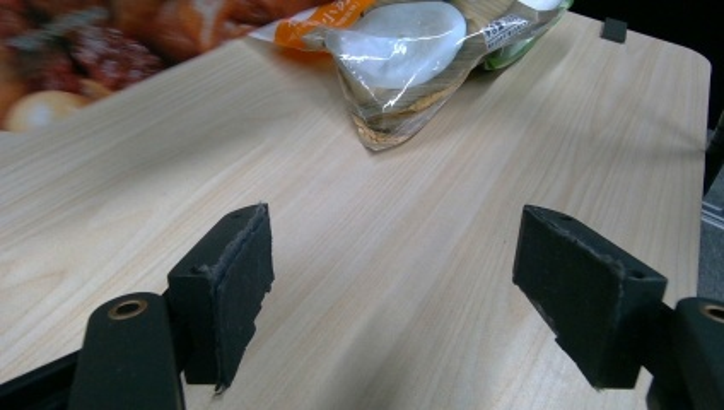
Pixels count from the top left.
How far does the spot at pixel column 422, row 214 lie from the point of view of this shot in cm? Just the number. 19.1
quick q: the spot at pixel column 460, row 357 farther from cam than the spot at pixel column 608, row 255? yes
Find the distance between the spot at pixel column 697, row 311 and the spot at pixel column 653, row 45. Give it in cm. Just the number. 39.0
Given 60 cm, is the spot at pixel column 653, row 45 nearer the camera than that? yes
Is the distance from the camera to the spot at pixel column 287, row 79 greater than the distance to the spot at pixel column 697, row 311? yes
What's the depth to the spot at pixel column 233, row 287 in cm? Just the number. 7.3
